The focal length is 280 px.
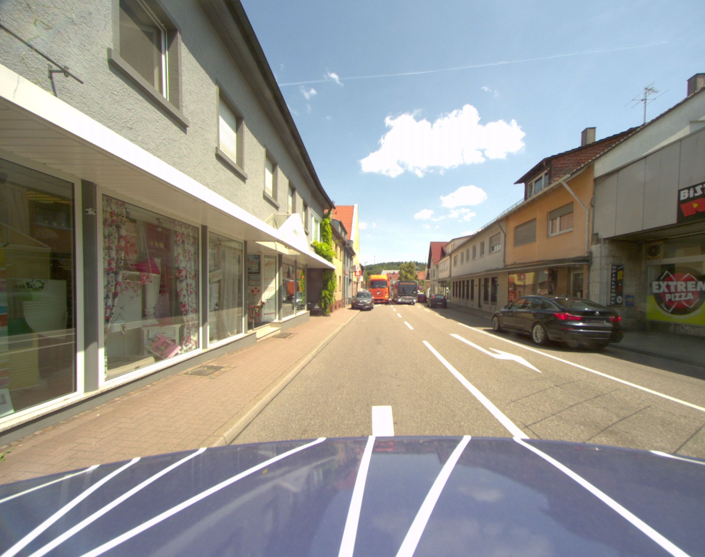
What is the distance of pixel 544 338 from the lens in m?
7.72

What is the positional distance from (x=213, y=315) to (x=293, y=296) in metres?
7.79

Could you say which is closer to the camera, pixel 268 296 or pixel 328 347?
pixel 328 347

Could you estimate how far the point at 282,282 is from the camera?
10588mm

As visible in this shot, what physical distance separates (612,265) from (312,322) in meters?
13.4

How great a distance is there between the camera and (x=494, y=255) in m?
21.1

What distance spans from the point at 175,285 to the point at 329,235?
40.9 feet

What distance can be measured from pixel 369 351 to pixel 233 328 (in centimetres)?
362

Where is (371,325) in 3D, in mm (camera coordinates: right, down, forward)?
(987, 2434, 14297)

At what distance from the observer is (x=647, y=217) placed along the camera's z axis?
28.7 feet

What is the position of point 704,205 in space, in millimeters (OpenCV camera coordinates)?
(9641, -2008, 7184)

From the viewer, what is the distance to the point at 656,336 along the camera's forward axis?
9.16 meters

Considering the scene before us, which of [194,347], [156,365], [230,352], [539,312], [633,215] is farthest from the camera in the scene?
[633,215]

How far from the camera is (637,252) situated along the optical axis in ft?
33.4

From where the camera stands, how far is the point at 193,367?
5.22 metres

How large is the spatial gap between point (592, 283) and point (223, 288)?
1346 centimetres

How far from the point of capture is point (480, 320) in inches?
665

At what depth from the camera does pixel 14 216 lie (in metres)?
13.4

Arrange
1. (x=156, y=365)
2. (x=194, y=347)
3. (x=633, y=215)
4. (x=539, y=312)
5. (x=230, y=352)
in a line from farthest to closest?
(x=633, y=215) > (x=539, y=312) > (x=230, y=352) > (x=194, y=347) > (x=156, y=365)

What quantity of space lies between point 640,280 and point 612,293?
3.90 ft

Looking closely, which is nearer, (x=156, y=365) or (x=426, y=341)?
(x=156, y=365)

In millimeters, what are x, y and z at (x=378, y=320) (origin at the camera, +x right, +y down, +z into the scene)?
(1533, 2509, 16407)

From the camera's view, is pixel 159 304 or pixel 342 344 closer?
pixel 159 304
